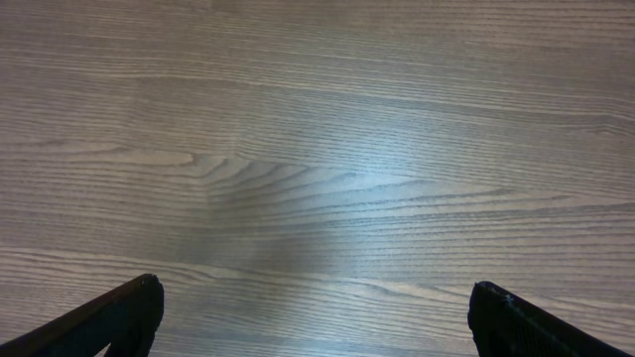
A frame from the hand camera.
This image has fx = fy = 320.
depth to the surface at x=522, y=224 = 38 centimetres
the surface at x=438, y=212 camera range = 37 centimetres
depth reading for the surface at x=223, y=210 = 36 centimetres
sensor-to-surface at x=240, y=218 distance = 36 centimetres
the surface at x=604, y=328 camera depth = 37 centimetres
the surface at x=240, y=218 to the surface at x=522, y=224 straight line = 33 centimetres
